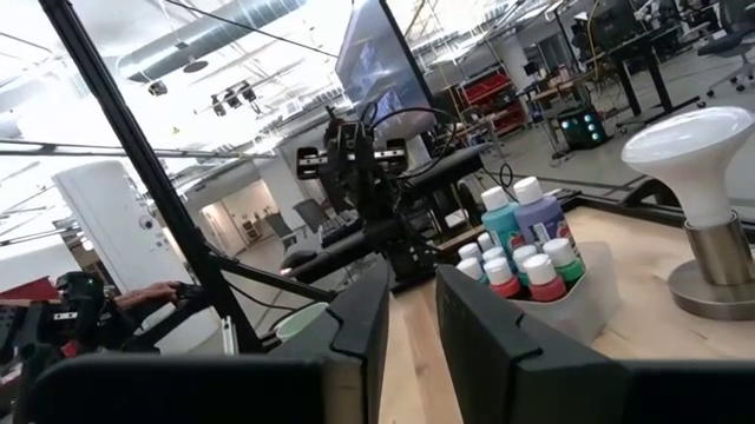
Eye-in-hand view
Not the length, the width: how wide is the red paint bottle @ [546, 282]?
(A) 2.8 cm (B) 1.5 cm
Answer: (A)
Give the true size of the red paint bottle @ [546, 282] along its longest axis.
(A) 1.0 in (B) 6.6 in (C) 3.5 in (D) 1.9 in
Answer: (D)
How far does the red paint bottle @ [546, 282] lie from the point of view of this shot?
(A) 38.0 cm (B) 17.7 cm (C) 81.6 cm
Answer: (A)
